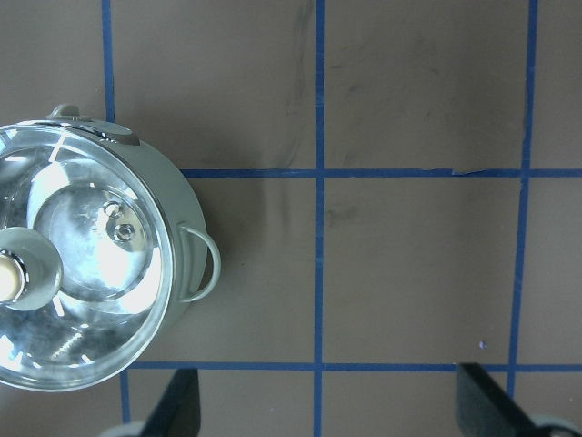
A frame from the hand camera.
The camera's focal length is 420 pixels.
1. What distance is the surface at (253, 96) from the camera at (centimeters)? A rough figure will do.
Roughly 48 centimeters from the viewpoint.
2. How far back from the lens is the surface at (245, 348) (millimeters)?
About 521 millimeters.
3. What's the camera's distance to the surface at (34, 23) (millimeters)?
Maybe 478 millimeters.
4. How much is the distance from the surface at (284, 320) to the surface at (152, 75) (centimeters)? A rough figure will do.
approx 33 centimeters
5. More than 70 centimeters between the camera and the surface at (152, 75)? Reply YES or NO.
NO.
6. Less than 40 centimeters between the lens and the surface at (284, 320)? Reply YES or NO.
NO.
